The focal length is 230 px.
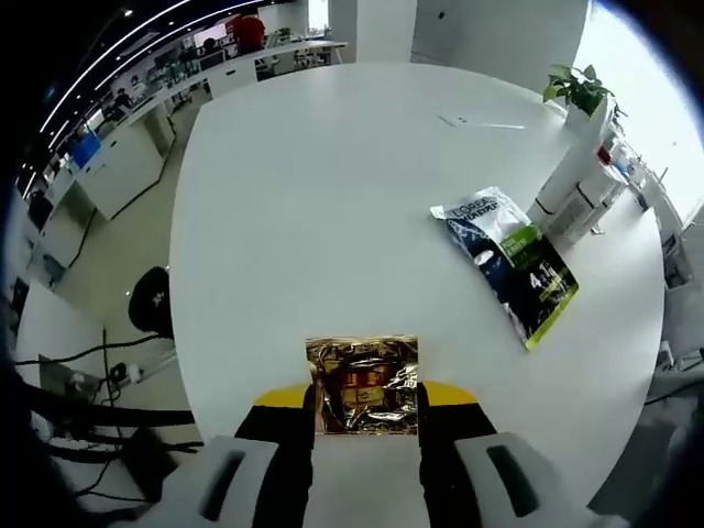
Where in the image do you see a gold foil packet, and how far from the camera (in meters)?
[363, 384], 0.100 meters

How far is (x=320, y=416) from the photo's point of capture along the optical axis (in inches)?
3.80

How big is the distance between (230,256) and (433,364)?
17.5 cm

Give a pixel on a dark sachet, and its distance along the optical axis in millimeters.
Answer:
[513, 262], 176 millimeters

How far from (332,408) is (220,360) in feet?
0.301

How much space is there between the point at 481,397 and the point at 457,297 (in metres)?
0.075

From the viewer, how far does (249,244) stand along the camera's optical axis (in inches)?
6.94

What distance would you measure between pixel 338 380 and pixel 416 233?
13.1 centimetres

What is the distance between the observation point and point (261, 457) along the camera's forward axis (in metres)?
0.050

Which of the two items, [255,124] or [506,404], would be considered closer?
[506,404]

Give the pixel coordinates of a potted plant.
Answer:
[576, 88]

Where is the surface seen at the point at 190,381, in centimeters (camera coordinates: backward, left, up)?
(-12.3, 12.5, -7.5)

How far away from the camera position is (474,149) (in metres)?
0.265

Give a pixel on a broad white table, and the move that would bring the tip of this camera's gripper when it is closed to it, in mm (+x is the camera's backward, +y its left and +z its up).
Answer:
(329, 209), offset (-70, 26, 110)

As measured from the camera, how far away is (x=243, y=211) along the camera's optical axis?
19.3cm

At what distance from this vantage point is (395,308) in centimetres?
15.6

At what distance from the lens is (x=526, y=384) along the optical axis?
0.130m

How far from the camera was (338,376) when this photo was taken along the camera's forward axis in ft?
0.336

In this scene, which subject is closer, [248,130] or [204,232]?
[204,232]

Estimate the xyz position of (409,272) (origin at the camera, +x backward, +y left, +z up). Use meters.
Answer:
(-0.169, -0.035, 0.004)

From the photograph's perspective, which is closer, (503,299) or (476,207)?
(503,299)
